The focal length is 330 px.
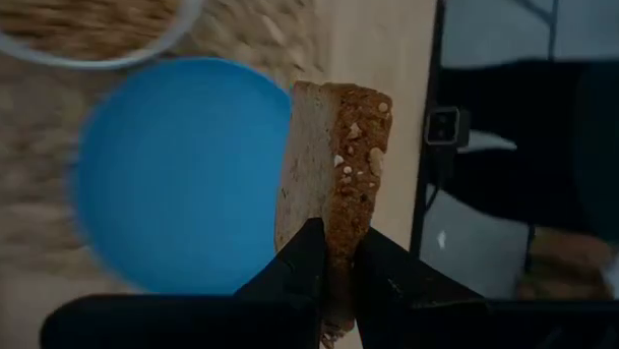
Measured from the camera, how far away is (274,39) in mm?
326

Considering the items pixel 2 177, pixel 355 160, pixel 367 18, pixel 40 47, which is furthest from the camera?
pixel 367 18

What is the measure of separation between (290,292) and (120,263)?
23.4cm

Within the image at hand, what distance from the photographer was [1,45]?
0.595ft

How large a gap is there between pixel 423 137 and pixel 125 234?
0.360 m

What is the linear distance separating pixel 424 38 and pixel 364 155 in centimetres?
40.9

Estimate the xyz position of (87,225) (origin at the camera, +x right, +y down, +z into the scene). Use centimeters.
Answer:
(-15.8, 3.6, 23.2)

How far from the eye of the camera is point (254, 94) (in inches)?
11.88

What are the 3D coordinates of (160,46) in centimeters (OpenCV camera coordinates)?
(-10.3, -8.8, 22.5)

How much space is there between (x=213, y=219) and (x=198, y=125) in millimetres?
84

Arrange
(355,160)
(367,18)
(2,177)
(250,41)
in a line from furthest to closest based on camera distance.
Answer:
(367,18) > (250,41) > (2,177) > (355,160)

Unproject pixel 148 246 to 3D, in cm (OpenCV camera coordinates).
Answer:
(-12.9, 5.8, 26.2)

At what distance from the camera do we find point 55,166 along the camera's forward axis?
0.817 feet

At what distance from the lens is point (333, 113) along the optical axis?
92 millimetres

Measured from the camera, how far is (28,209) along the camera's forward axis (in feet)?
0.796

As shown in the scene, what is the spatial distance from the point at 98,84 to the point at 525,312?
0.308 meters

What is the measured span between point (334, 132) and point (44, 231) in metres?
0.269

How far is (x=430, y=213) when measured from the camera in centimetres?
46.2

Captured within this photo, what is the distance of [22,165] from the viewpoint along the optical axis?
0.240 metres

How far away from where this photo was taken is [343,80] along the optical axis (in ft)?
1.231

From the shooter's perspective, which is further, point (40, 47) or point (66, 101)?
point (66, 101)

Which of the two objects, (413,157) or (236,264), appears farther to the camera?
(413,157)

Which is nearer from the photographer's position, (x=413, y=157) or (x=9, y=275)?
(x=9, y=275)
